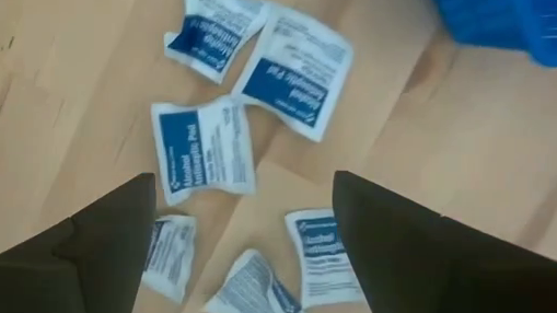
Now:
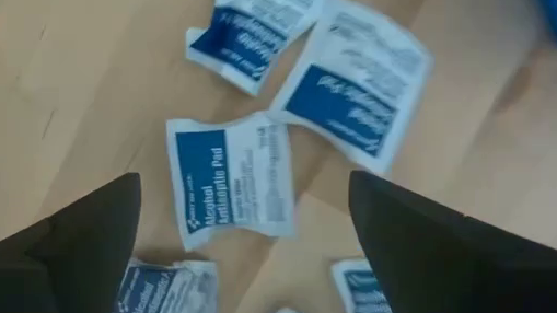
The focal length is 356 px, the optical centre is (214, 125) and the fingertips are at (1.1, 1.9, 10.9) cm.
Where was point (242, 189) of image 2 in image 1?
[213, 157]
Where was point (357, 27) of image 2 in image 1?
[294, 28]
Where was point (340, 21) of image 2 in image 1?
[281, 24]
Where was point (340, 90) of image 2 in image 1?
[283, 76]
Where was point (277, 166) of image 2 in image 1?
[239, 138]
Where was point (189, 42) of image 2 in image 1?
[167, 43]
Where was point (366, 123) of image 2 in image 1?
[304, 101]
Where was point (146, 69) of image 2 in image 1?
[134, 65]
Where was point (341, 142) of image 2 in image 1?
[287, 117]
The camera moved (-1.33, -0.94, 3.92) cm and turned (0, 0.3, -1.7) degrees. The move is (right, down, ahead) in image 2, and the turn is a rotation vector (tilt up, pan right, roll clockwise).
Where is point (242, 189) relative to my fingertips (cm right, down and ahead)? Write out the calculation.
Same point in image 1: (213, 157)
Lens distortion: small
Without the rotation = (213, 157) rotated by (0, -0.3, 1.7) degrees = (210, 157)
Shift in x = 210 - 242 = -32 px
Pixels from centre = 210 - 214 = -4 px
Depth = (focal length * move right - pixels from centre * move ahead) / shift = (356 * (-1.33) - (-4) * 3.92) / (-32) = (-473.48 - (-15.68)) / (-32) = -457.8 / (-32) = 14.3 cm
Right of the camera = (x - centre x) * depth / focal length = (242 - 214) * 14.3 / 356 = 1.1 cm
Down from the camera = (y - centre y) * depth / focal length = (189 - 125) * 14.3 / 356 = 2.6 cm
From the fingertips = (right, down, depth) - fingertips = (1.1, 2.6, 14.3) - (1.1, 1.9, 10.9) = (0.0, 0.7, 3.4) cm
Would closing now pinch that exact spot? no
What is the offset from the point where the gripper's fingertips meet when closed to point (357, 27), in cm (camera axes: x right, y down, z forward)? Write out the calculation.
Same point in image 1: (294, 28)
Lens distortion: small
Without the rotation = (294, 28) rotated by (0, -0.3, 1.7) degrees = (295, 31)
Shift in x = 295 - 357 = -62 px
Pixels from centre = 295 - 214 = 81 px
Depth = (focal length * move right - pixels from centre * move ahead) / shift = (356 * (-1.33) - 81 * 3.92) / (-62) = (-473.48 - 317.52) / (-62) = -791 / (-62) = 12.8 cm
Right of the camera = (x - centre x) * depth / focal length = (357 - 214) * 12.8 / 356 = 5.1 cm
Down from the camera = (y - centre y) * depth / focal length = (27 - 125) * 12.8 / 356 = -3.5 cm
From the fingertips = (right, down, depth) - fingertips = (5.1, -3.5, 12.8) - (1.1, 1.9, 10.9) = (4.0, -5.4, 1.9) cm
Would closing now pinch that exact spot? no
